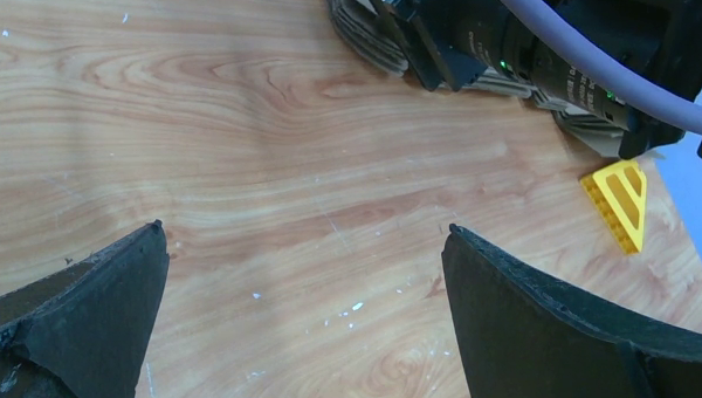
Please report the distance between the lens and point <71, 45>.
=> ~9.8 in
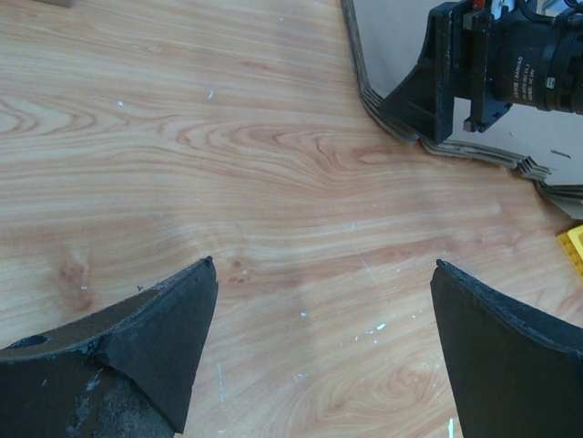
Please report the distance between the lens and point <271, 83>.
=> ~13.1 in
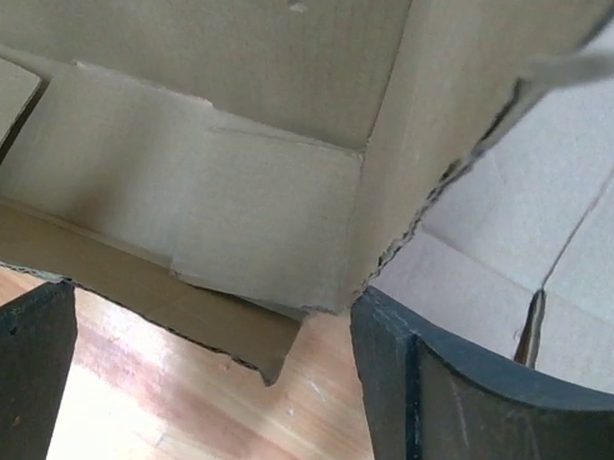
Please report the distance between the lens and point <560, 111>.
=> ~7.1 in
